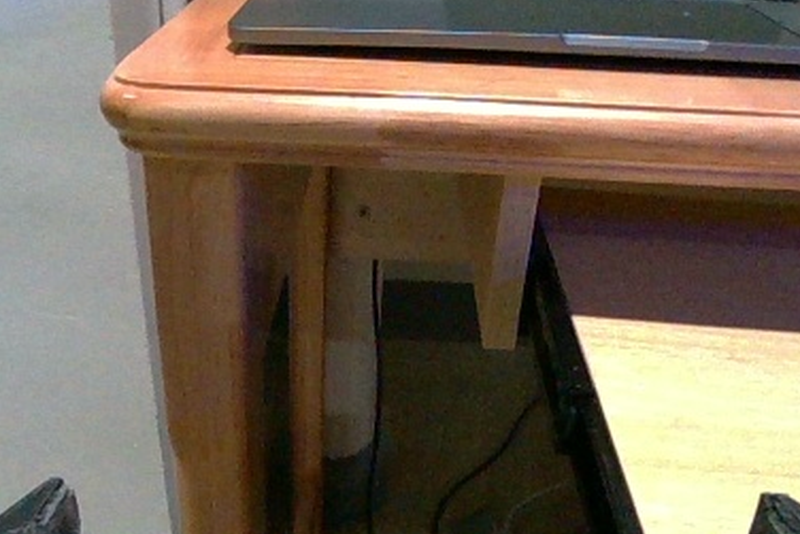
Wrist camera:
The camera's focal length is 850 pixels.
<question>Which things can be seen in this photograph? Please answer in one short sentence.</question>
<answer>The photograph shows a wooden desk with a flat grey device on top, a pulled-out panel, dark cables beneath the desk, and gripper tips at the lower corners.</answer>
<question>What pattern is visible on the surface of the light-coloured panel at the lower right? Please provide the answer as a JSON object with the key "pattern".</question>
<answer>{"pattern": "wood grain"}</answer>
<question>Along the gripper's pointing direction, how far is the fingertip plane from the desk leg at (215, 522)? Use inches. Return JSON.</question>
<answer>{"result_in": 9.4}</answer>
<question>Operator question: how far should I jog the arm left/right and up/down to center on the desk leg at (215, 522)? Use inches. Return JSON. Positive means right and up.</question>
<answer>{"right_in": -2.7, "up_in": -8.5}</answer>
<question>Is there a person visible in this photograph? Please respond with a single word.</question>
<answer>No</answer>
